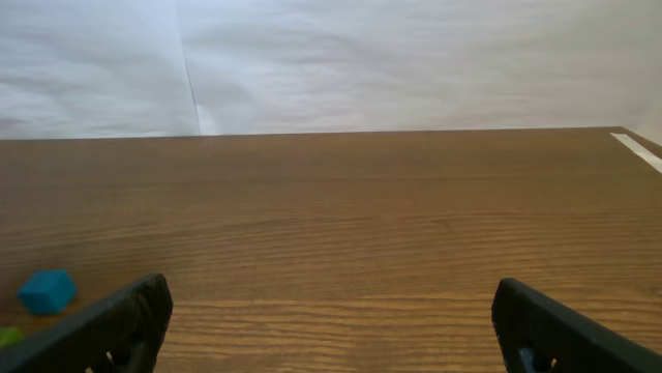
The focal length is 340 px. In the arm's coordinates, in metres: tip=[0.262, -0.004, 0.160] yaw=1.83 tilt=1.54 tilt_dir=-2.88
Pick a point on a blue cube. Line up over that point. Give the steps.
Blue cube: at (47, 292)
Where the gripper would land: below the image
Offset right in the image ≈ -0.251 m
Offset up in the image ≈ 0.132 m
Image right, in the arm's axes = (cos(yaw), sin(yaw)) = (cos(1.83), sin(1.83)) = (-0.256, 0.967)
Image up, in the arm's axes = (-sin(yaw), cos(yaw)) = (-0.967, -0.256)
Move = offset right × image right + offset up × image up = -0.251 × (-0.256, 0.967) + 0.132 × (-0.967, -0.256) = (-0.063, -0.277) m
Goal = tip + move = (0.262, -0.004) + (-0.063, -0.277) = (0.199, -0.281) m
Length of the move = √((-0.063)² + (-0.277)²) = 0.284 m
Already lined up (within 0.02 m)? 0.284 ≥ 0.02, so no
